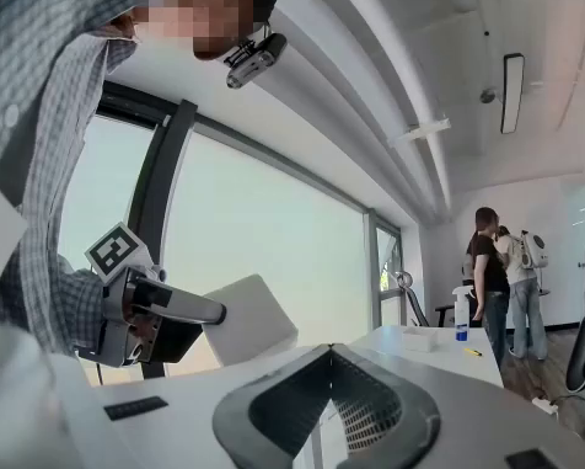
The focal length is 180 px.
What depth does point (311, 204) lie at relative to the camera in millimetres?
1367

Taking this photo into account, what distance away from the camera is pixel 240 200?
3.316 ft

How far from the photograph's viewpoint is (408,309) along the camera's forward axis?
2.03 meters

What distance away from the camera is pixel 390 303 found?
2017 millimetres

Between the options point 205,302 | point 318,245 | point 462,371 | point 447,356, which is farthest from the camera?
point 318,245

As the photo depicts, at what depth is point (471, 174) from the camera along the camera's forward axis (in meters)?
2.37

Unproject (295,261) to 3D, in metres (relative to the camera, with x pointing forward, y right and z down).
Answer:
(1.170, 0.017, 0.169)

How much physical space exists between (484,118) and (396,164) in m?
2.12

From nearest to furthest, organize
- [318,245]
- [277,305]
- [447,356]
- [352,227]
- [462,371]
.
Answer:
[277,305] → [462,371] → [447,356] → [318,245] → [352,227]

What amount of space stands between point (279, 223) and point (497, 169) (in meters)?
3.81

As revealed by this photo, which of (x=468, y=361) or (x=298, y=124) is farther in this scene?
(x=298, y=124)

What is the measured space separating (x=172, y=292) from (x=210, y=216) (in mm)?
775

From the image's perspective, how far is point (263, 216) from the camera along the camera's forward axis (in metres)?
1.09

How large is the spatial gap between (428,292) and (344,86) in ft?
8.63

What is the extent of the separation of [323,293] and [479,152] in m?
3.79

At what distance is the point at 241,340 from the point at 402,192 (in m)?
2.20

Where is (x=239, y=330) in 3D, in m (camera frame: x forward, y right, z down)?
(0.191, -0.063, 0.104)

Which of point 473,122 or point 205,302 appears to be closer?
point 205,302

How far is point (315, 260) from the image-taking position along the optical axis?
1.28 metres

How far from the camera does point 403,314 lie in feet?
6.78

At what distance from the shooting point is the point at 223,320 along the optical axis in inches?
7.59

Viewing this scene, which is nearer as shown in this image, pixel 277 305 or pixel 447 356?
pixel 277 305

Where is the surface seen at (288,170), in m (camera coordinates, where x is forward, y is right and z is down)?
(1.201, -0.035, -0.412)
